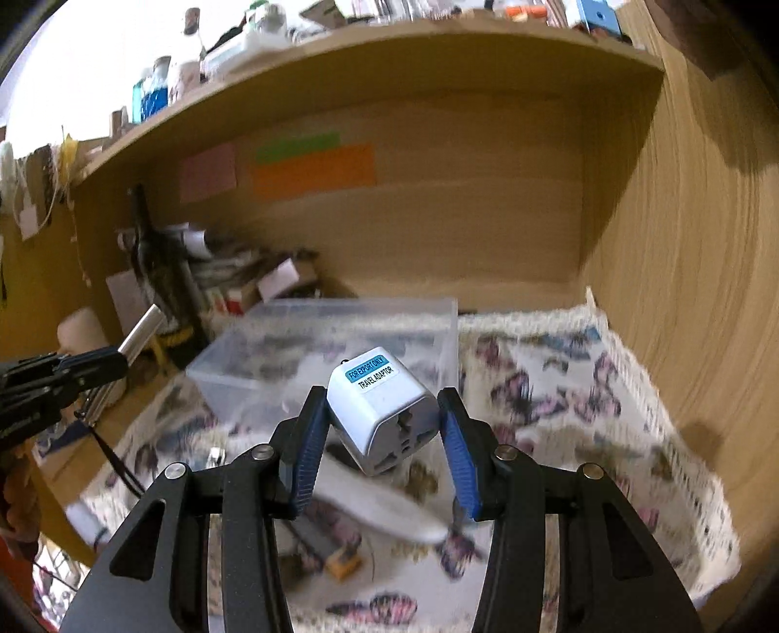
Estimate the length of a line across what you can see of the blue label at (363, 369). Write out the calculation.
Real span ~ 1.6 cm
Edge pixels: (347, 378), (385, 357)
Apparent span = sqrt((385 - 347)**2 + (378 - 357)**2) = 43 px
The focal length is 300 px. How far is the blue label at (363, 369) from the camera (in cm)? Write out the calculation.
Depth = focal length * real span / apparent span = 300 * 1.6 / 43 = 11.2 cm
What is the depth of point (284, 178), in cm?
41.7
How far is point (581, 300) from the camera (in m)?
0.394
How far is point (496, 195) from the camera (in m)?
0.379
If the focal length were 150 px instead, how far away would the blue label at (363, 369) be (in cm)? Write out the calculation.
Depth = focal length * real span / apparent span = 150 * 1.6 / 43 = 5.6 cm
